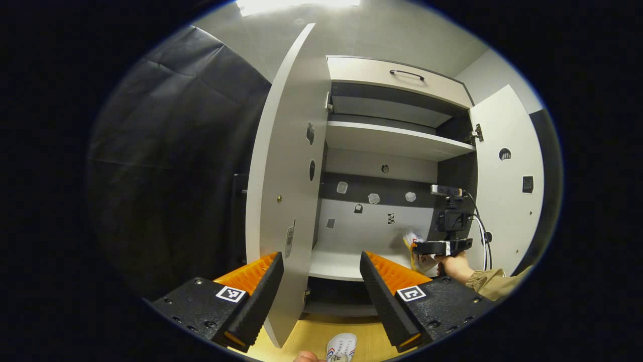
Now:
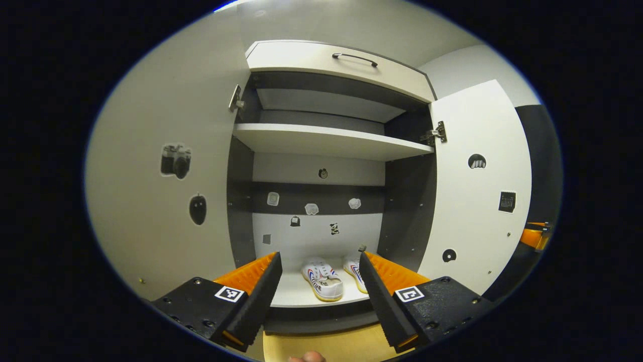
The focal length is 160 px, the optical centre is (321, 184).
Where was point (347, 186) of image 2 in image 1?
[405, 181]
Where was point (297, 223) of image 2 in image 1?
[360, 210]
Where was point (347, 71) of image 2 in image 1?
[402, 84]
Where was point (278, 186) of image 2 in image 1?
[346, 177]
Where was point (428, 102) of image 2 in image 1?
[467, 108]
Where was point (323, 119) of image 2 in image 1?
[385, 124]
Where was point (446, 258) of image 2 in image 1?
[484, 240]
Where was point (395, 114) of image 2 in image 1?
[444, 120]
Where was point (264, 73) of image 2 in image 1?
[339, 84]
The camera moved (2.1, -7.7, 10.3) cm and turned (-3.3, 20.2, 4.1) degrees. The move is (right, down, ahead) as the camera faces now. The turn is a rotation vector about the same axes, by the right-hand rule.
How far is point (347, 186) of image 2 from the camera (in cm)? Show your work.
Match in image 1: (405, 181)
Lens distortion: too large to triangulate
Estimated depth ≈ 57.0 cm
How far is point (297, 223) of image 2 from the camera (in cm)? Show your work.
Match in image 1: (360, 210)
Lens distortion: too large to triangulate
Estimated depth ≈ 54.2 cm
